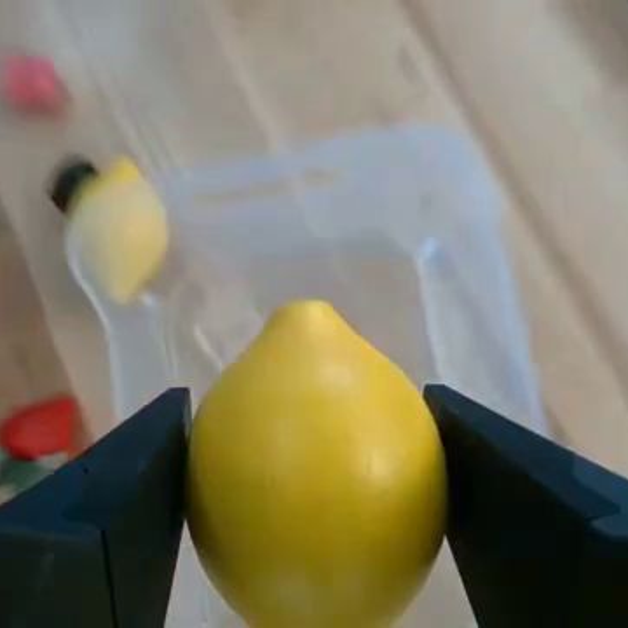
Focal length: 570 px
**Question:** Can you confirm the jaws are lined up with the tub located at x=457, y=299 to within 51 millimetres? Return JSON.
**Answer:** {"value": false}

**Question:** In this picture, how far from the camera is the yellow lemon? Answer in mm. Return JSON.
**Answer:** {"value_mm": 77}

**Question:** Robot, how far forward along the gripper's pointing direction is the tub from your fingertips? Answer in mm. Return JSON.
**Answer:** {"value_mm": 146}

